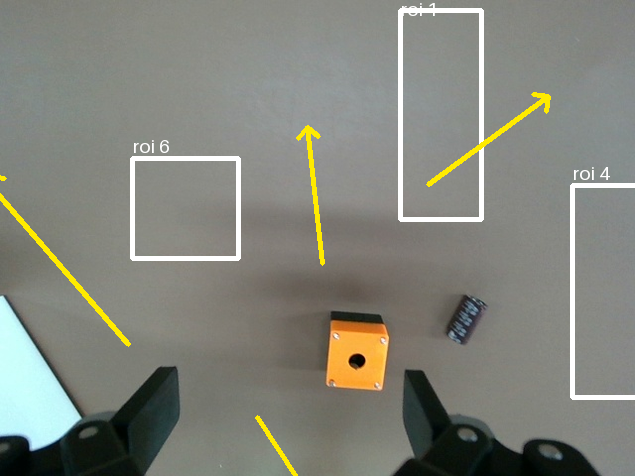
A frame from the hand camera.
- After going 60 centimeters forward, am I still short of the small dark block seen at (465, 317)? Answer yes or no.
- no
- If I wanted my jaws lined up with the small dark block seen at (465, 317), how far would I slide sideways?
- right 20.5 centimeters
